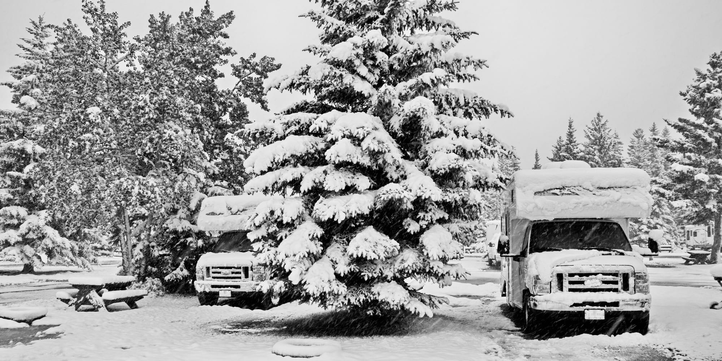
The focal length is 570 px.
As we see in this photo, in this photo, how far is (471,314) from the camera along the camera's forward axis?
42.7 ft

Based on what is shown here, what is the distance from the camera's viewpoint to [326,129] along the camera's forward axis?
409 inches

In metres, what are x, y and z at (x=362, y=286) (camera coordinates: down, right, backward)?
(1.85, 0.02, -10.01)

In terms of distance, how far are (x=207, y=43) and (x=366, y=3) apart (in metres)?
14.0

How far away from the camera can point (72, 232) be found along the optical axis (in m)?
27.2

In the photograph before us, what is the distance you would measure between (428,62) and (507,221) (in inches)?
159

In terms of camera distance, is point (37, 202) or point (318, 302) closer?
point (318, 302)

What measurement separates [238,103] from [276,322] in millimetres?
13632

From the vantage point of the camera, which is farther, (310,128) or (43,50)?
(43,50)

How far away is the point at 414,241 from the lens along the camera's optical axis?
34.5 ft

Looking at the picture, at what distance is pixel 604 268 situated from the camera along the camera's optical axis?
9219 mm

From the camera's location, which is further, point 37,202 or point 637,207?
point 37,202

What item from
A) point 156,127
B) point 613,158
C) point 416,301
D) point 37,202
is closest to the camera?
point 416,301

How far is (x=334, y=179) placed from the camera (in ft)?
32.1

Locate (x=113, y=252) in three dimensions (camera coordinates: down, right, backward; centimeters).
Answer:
(754, -2576, -5984)

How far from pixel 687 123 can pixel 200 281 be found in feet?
99.5

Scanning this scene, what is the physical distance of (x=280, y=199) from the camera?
1023 cm

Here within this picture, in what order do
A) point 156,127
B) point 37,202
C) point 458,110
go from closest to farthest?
1. point 458,110
2. point 156,127
3. point 37,202

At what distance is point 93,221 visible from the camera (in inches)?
843

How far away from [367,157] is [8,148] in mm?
24003

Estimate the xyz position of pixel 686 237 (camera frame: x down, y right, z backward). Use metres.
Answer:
(5.89, 33.91, -59.78)

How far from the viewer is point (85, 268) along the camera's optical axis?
97.1ft

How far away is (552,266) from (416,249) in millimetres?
2275
